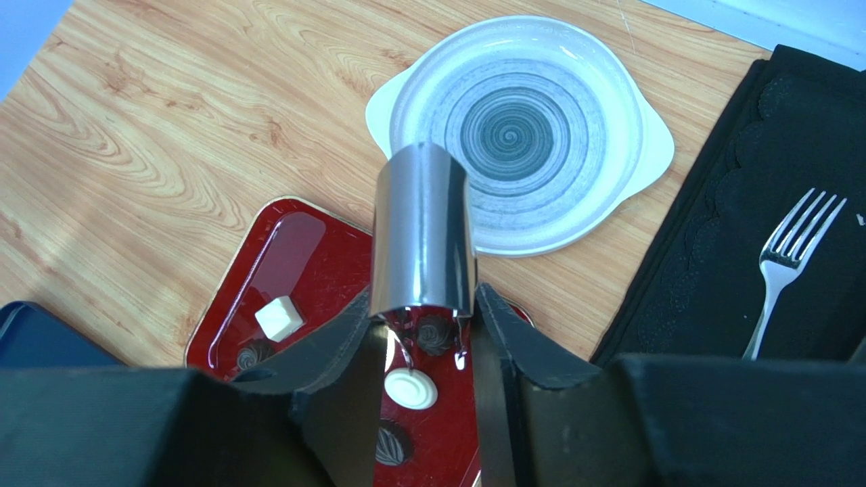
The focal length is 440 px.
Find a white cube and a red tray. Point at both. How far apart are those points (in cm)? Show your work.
White cube: at (278, 316), depth: about 33.1 cm
Red tray: at (302, 259), depth: about 35.3 cm
Offset across the image: about 4.5 cm
Depth offset = 35.3 - 33.1 = 2.2 cm
Total distance = sqrt(offset across the image^2 + depth offset^2) = sqrt(4.5^2 + 2.2^2) = 5.0 cm
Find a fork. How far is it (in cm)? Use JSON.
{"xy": [786, 252], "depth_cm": 28.7}
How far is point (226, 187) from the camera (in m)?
0.38
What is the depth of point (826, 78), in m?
0.30
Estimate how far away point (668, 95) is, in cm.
33.0
